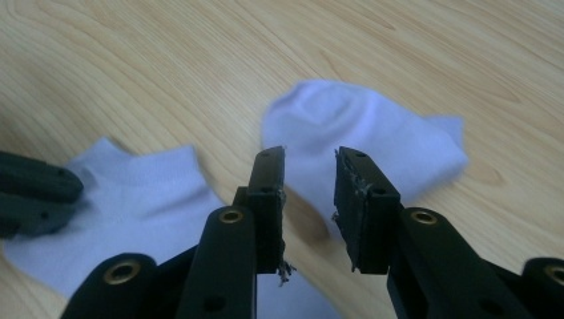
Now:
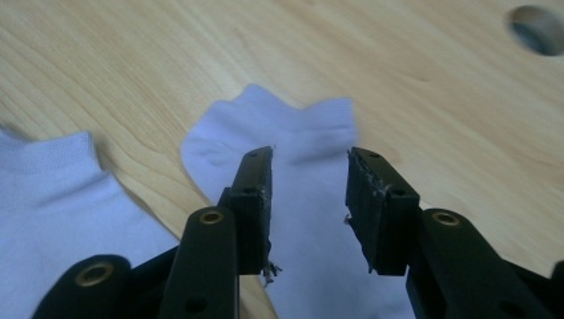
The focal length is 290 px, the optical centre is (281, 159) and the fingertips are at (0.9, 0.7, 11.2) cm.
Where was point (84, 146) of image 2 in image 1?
[189, 160]
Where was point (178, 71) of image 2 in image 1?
[270, 89]
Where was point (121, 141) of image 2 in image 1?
[219, 155]
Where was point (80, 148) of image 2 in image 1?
[185, 161]
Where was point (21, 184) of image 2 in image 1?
[129, 195]
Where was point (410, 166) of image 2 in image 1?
[517, 189]
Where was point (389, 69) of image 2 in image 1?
[477, 90]
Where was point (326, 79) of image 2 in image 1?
[415, 99]
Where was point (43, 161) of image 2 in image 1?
[149, 174]
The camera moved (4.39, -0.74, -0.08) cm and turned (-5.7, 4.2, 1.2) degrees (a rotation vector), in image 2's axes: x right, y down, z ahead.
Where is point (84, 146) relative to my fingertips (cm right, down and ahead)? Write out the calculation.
Match in image 1: (189, 160)
Lens distortion: small
Without the rotation = (189, 160) rotated by (5.7, -4.2, -1.2) degrees = (164, 133)
Parallax in x = 164 - 84 = 80 px
Pixels from centre = 164 - 281 = -117 px
Depth = (focal length * move right - pixels from centre * move ahead) / parallax = (290 * 4.39 - (-117) * (-0.08)) / 80 = (1273.1 - 9.36) / 80 = 1263.74 / 80 = 15.8 cm
Right of the camera = (x - centre x) * depth / focal length = (84 - 281) * 15.8 / 290 = -10.7 cm
Down from the camera = (y - centre y) * depth / focal length = (146 - 159) * 15.8 / 290 = -0.7 cm
Offset = (right, down, depth) - fingertips = (-10.7, -0.7, 15.8) - (0.9, 0.7, 11.2) = (-11.6, -1.4, 4.6) cm
Would the fingertips close on that exact spot? no
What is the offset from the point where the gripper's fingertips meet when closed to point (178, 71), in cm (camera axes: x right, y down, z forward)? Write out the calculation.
Match in image 1: (270, 89)
Lens distortion: small
Without the rotation = (270, 89) rotated by (5.7, -4.2, -1.2) degrees = (246, 58)
Parallax in x = 246 - 178 = 68 px
Pixels from centre = 246 - 281 = -35 px
Depth = (focal length * move right - pixels from centre * move ahead) / parallax = (290 * 4.39 - (-35) * (-0.08)) / 68 = (1273.1 - 2.8) / 68 = 1270.3 / 68 = 18.7 cm
Right of the camera = (x - centre x) * depth / focal length = (178 - 281) * 18.7 / 290 = -6.6 cm
Down from the camera = (y - centre y) * depth / focal length = (71 - 159) * 18.7 / 290 = -5.7 cm
Offset = (right, down, depth) - fingertips = (-6.6, -5.7, 18.7) - (0.9, 0.7, 11.2) = (-7.5, -6.4, 7.5) cm
Would the fingertips close on that exact spot? no
